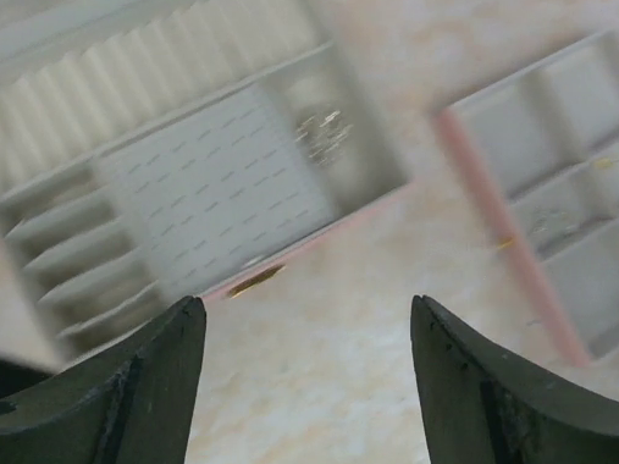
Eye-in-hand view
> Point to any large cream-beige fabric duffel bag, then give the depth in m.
The camera can't see the large cream-beige fabric duffel bag from here.
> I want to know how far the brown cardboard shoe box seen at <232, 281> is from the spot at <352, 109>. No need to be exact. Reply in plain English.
I don't see any brown cardboard shoe box in this image.
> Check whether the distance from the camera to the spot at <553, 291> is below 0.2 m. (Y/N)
N
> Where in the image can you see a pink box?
<208, 192>
